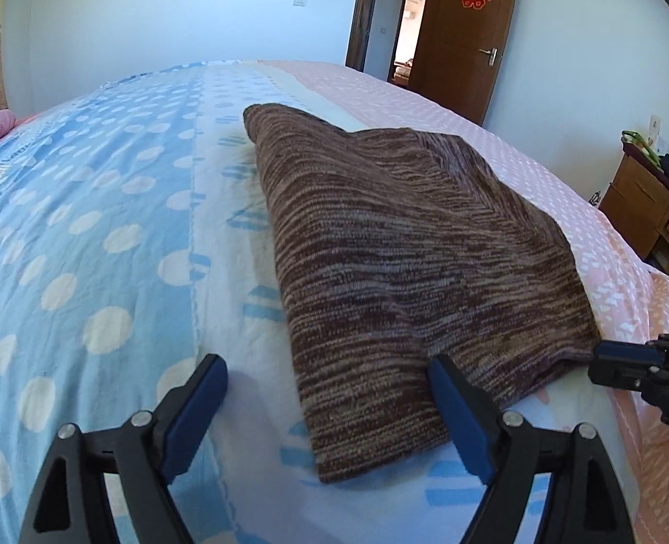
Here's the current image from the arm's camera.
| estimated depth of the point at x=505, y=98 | 163.7cm |
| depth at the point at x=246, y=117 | 23.7cm |
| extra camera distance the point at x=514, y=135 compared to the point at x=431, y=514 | 160.6cm |
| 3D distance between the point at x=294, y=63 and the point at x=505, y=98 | 169.3cm |
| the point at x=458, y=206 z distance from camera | 18.7cm |
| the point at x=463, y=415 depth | 7.6cm |
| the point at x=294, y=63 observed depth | 90.5cm |
